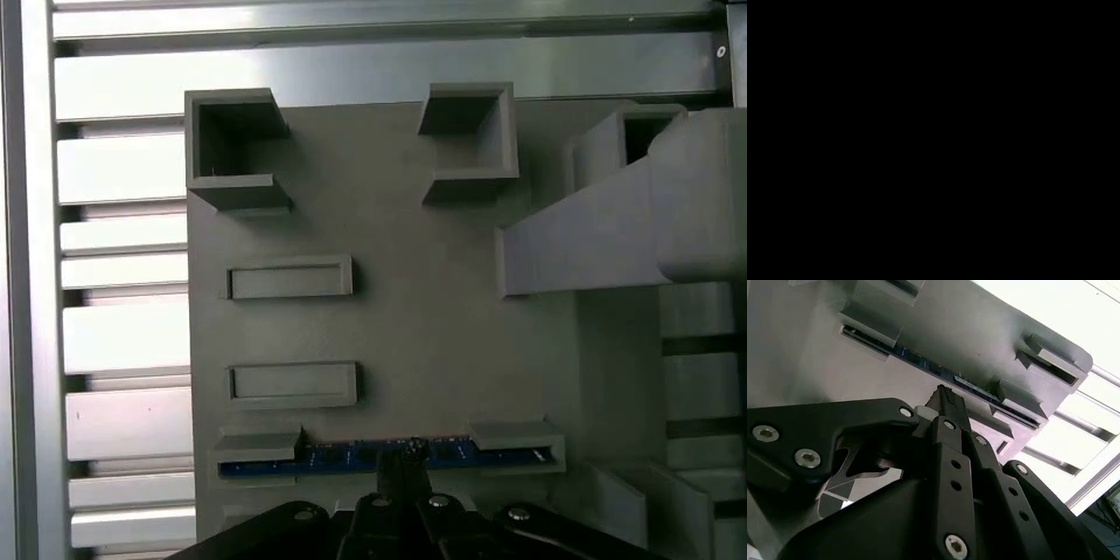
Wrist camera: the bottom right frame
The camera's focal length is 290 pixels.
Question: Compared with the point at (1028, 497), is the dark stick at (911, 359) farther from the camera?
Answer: Yes

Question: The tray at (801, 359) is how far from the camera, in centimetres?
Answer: 19.6 centimetres

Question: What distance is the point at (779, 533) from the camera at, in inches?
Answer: 2.6 inches

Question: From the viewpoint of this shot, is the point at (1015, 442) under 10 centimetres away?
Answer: No

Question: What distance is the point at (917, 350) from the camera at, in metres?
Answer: 0.192 metres

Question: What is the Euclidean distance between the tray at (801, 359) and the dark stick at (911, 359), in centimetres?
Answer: 8.0 centimetres

